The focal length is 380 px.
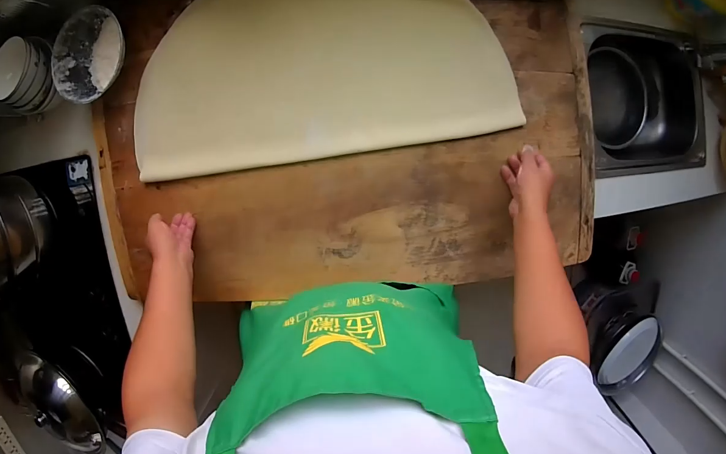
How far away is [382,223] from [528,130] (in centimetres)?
31.3

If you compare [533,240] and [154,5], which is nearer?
[533,240]

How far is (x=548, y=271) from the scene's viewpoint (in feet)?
1.471

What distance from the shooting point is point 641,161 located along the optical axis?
2.439 feet

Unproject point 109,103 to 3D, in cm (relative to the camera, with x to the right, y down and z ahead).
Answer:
(-49.3, -23.3, 58.5)

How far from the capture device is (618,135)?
787mm

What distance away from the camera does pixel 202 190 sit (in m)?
0.629

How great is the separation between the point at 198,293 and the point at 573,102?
31.83 inches

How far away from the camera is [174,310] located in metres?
0.460

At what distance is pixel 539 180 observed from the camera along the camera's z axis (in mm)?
524

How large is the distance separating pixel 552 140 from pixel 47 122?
110.5 centimetres

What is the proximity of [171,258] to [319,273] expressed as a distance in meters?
0.262

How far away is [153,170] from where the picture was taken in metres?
0.607

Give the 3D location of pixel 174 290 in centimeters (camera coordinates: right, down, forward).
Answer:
(-26.3, 9.6, 48.1)

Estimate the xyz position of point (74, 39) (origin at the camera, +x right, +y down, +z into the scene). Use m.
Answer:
(-0.567, -0.360, 0.509)

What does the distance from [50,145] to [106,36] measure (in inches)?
13.42

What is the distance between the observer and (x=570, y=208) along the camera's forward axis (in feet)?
2.138

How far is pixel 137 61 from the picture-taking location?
562 mm

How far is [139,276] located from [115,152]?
0.844 ft
